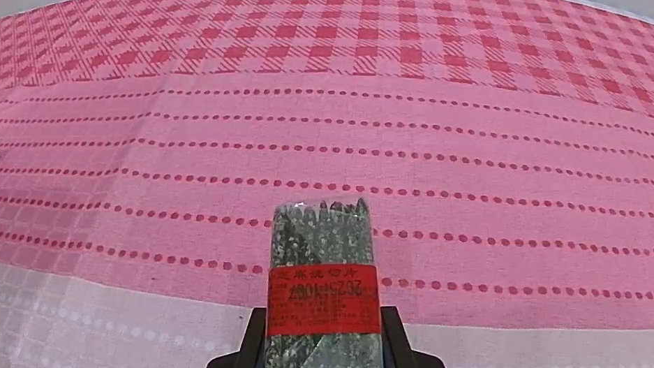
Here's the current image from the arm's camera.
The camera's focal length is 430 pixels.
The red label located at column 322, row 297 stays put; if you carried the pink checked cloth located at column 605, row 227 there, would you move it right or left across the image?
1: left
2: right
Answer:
1
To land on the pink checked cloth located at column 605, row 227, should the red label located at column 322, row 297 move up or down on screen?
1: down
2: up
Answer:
2
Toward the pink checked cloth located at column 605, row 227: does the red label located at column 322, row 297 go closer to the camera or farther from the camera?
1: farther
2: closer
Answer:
1
